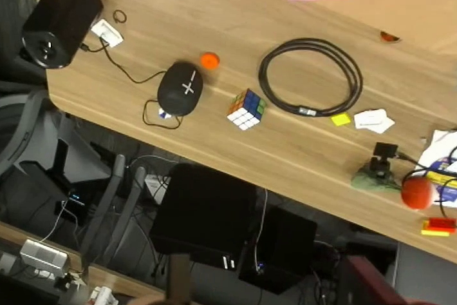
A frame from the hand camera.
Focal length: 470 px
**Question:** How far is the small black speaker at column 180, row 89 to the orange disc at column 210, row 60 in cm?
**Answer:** 9.3 centimetres

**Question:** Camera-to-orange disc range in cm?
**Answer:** 103.6 centimetres

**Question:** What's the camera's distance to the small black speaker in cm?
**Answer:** 103.5 centimetres

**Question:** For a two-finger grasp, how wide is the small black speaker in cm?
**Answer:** 9.5 centimetres

